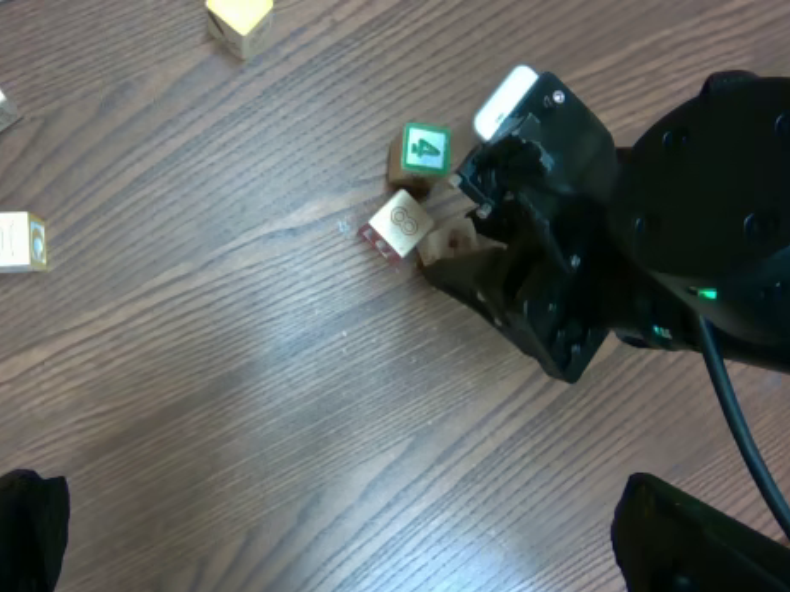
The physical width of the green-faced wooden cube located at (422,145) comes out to 3.5 cm.
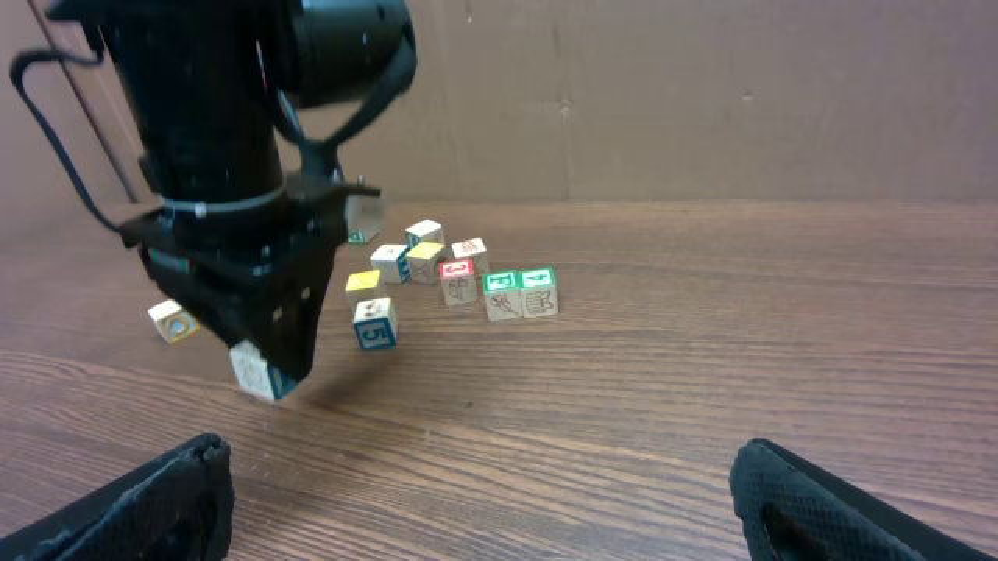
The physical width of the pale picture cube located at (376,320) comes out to 3.4 cm.
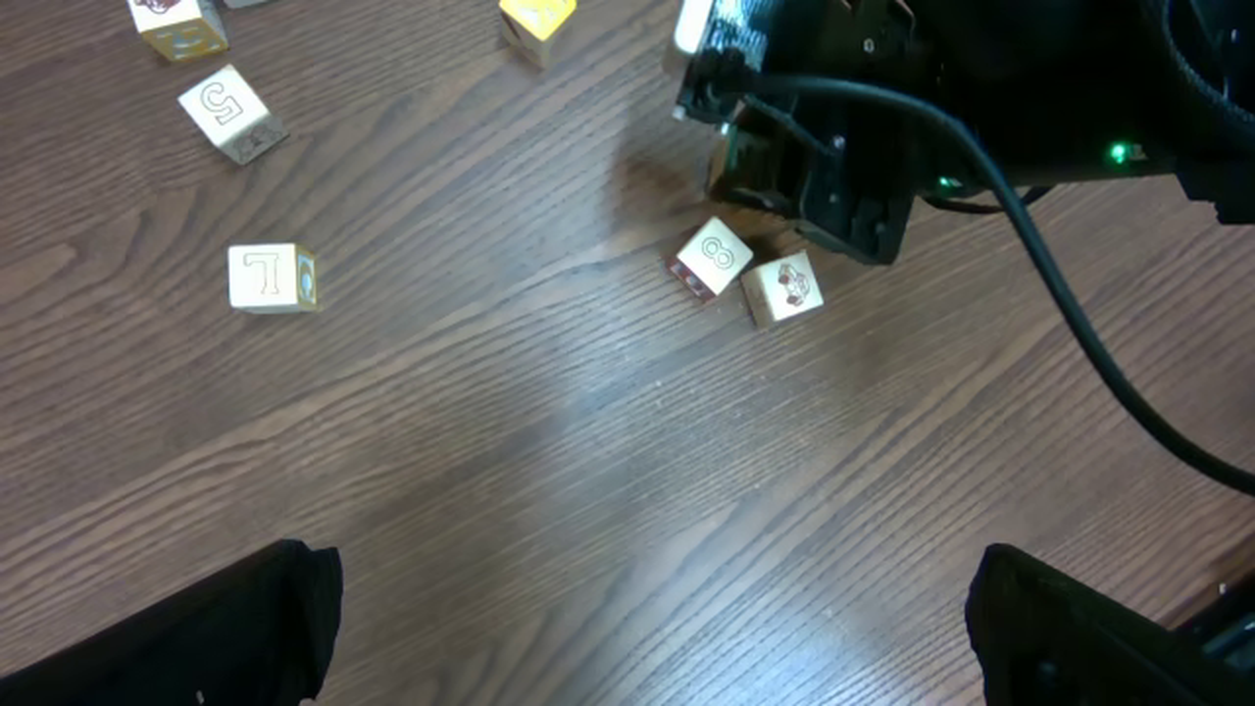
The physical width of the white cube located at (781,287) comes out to 3.6 cm.
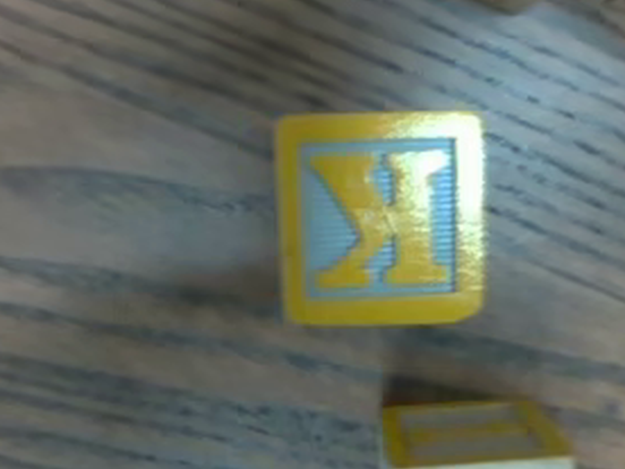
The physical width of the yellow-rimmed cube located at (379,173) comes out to 2.9 cm.
